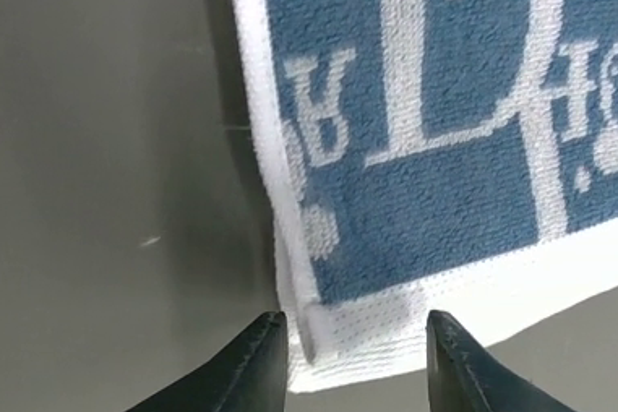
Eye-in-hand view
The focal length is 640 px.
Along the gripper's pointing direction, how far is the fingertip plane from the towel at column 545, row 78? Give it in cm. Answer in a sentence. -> Moving straight along its axis, the tool tip reaches the level of the towel at column 545, row 78 after 5.6 cm.
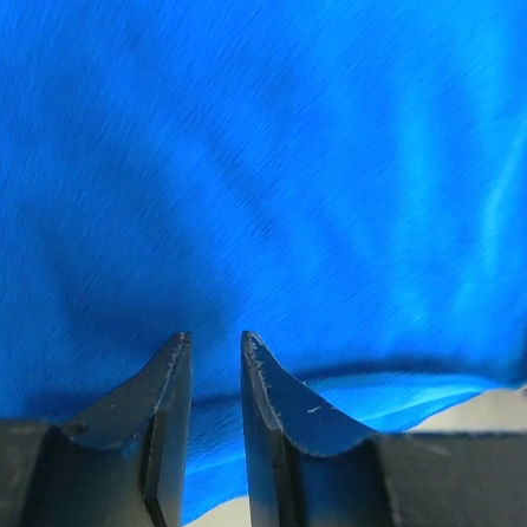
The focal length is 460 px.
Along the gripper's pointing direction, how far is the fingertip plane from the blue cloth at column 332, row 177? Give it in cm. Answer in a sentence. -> Moving straight along its axis, the tool tip reaches the level of the blue cloth at column 332, row 177 after 5.4 cm.
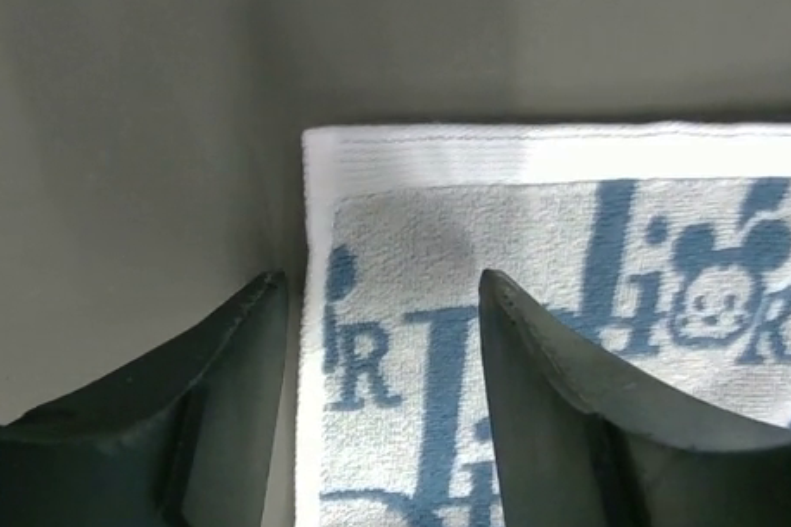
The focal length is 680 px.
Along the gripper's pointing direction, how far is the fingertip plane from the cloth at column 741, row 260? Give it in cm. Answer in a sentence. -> Moving straight along its axis, the tool tip reaches the level of the cloth at column 741, row 260 after 1.8 cm.
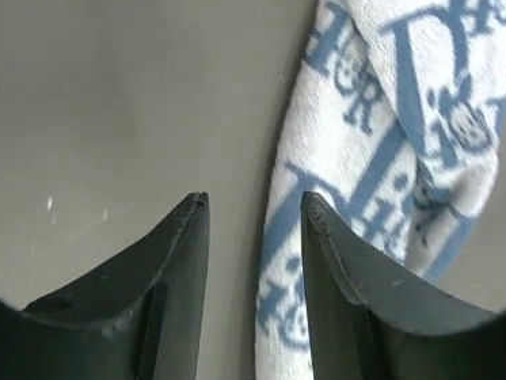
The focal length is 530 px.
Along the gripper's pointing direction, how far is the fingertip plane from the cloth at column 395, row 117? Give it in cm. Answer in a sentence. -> Moving straight along its axis, the tool tip reaches the level of the cloth at column 395, row 117 after 7.6 cm.
